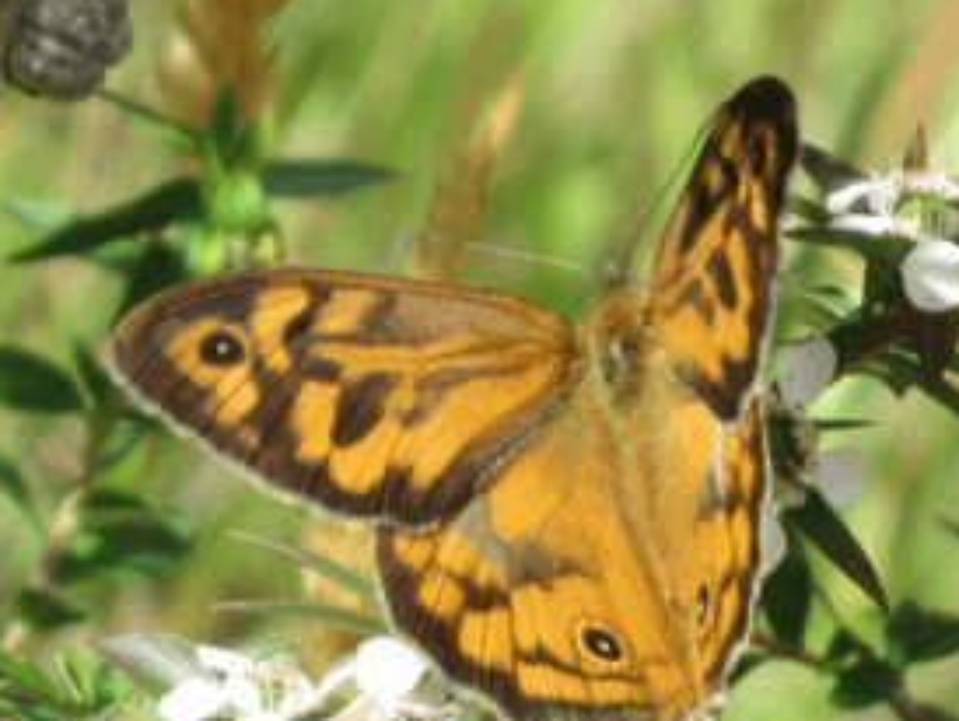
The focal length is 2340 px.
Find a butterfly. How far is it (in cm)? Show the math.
Position in the image: (523, 442)
Endpoints: (124, 386), (768, 477)
Apparent span = √((768 − 124)² + (477 − 386)²) = 650 px
Actual span ≈ 4.7 cm
Distance = focal length × actual span ÷ apparent span = 2340 × 4.7 ÷ 650 = 16.9 cm
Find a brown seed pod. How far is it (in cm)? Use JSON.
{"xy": [64, 26], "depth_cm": 17.0}
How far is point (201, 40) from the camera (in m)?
0.200
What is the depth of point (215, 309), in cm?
16.7
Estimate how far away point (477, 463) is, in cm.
17.7
